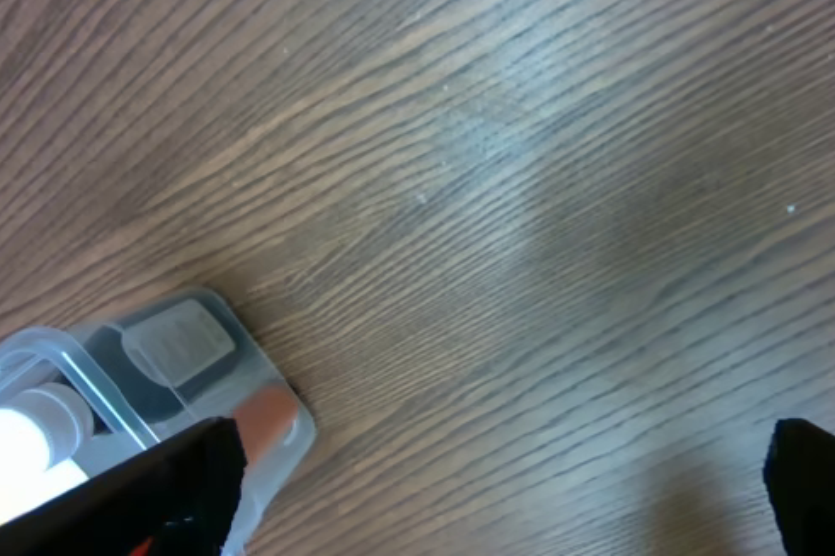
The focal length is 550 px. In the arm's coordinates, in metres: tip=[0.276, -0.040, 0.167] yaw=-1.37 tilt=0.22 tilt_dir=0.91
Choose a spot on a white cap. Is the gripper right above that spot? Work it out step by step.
White cap: at (34, 429)
Where the gripper would land: (552, 225)
Offset right in the picture ≈ -0.181 m
Offset up in the picture ≈ -0.059 m
Picture right, in the arm's axes = (cos(yaw), sin(yaw)) = (cos(-1.37), sin(-1.37)) = (0.199, -0.980)
Picture up, in the arm's axes = (-sin(yaw), cos(yaw)) = (0.980, 0.199)
Move = offset right × picture right + offset up × picture up = -0.181 × (0.199, -0.980) + (-0.059) × (0.980, 0.199) = (-0.094, 0.166) m
Target = tip + move = (0.276, -0.040) + (-0.094, 0.166) = (0.182, 0.126) m
Length of the move = √((-0.094)² + 0.166²) = 0.191 m
Lined up (within 0.02 m)? 0.191 ≥ 0.02, so no
